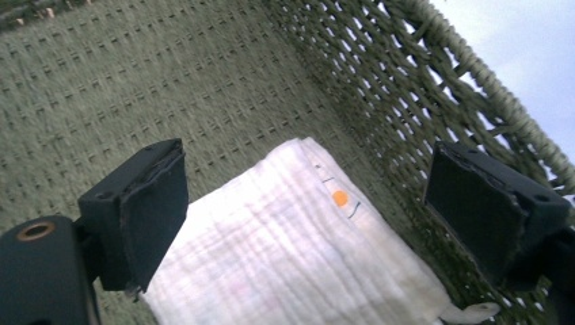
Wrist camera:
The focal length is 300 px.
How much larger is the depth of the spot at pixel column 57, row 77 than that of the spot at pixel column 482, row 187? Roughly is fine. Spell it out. fifteen centimetres
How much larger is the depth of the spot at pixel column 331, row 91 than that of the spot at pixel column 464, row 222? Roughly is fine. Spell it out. fourteen centimetres
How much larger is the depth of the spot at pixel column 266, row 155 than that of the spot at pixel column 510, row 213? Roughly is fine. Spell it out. fifteen centimetres
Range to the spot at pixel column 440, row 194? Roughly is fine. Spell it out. nine centimetres
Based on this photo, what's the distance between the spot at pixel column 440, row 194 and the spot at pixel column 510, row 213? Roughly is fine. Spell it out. three centimetres
